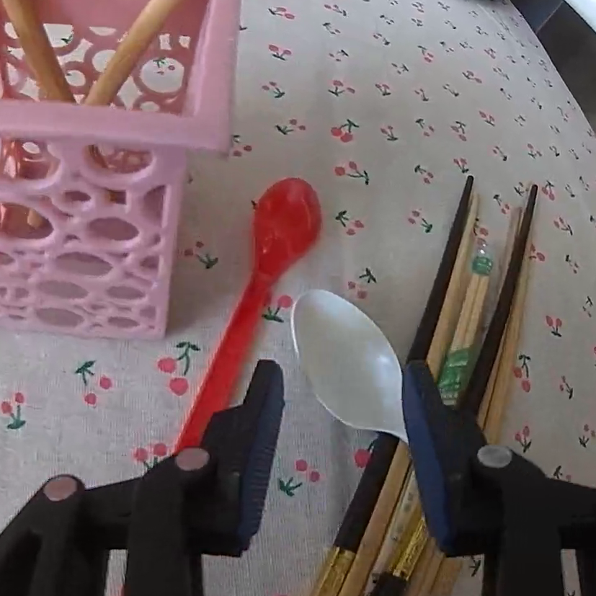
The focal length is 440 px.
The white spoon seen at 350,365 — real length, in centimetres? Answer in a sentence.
The object referred to as the white spoon seen at 350,365 is roughly 5.6 cm long.
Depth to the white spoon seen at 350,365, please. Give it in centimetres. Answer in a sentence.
Seen from the camera, the white spoon seen at 350,365 lies at a depth of 15.1 cm.
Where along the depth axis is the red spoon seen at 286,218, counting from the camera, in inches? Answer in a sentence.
From the viewpoint of this photo, the red spoon seen at 286,218 is 6.8 in away.
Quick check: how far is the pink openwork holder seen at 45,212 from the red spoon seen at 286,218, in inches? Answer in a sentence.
The pink openwork holder seen at 45,212 and the red spoon seen at 286,218 are 4.3 in apart.
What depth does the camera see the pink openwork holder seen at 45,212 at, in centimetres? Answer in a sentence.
The pink openwork holder seen at 45,212 has a depth from the camera of 6.8 cm.
